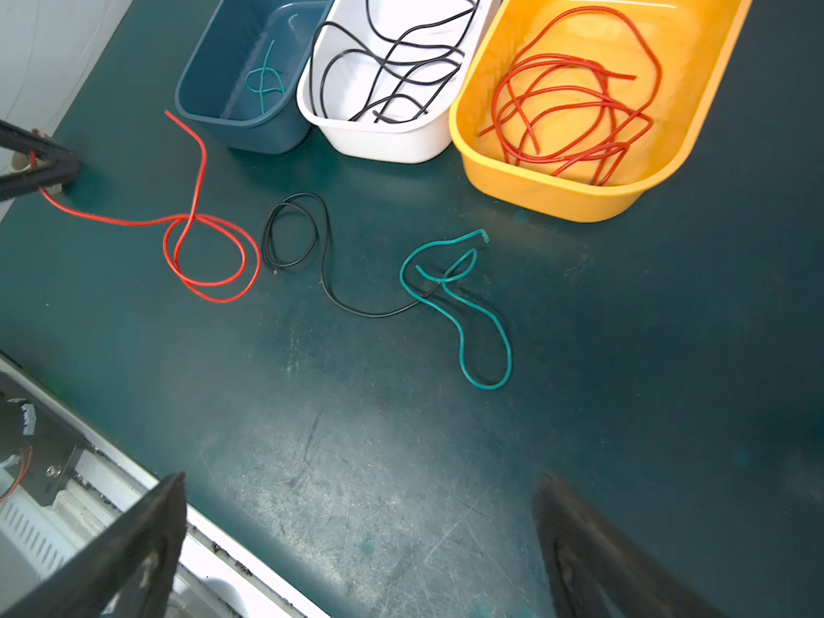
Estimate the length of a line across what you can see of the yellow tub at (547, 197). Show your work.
Real size ~ 16.7 cm
Opposite edges: (484, 39), (702, 124)
Apparent size = sqrt((702 - 484)**2 + (124 - 39)**2) = 234 px
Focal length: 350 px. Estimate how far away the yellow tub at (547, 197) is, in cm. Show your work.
Distance from the camera = focal length * real size / apparent size = 350 * 16.7 / 234 = 25.0 cm
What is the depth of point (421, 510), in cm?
26.9
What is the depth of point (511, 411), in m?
0.270
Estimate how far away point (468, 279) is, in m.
0.310
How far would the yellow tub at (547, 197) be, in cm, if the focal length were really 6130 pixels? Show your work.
Distance from the camera = focal length * real size / apparent size = 6130 * 16.7 / 234 = 437.5 cm
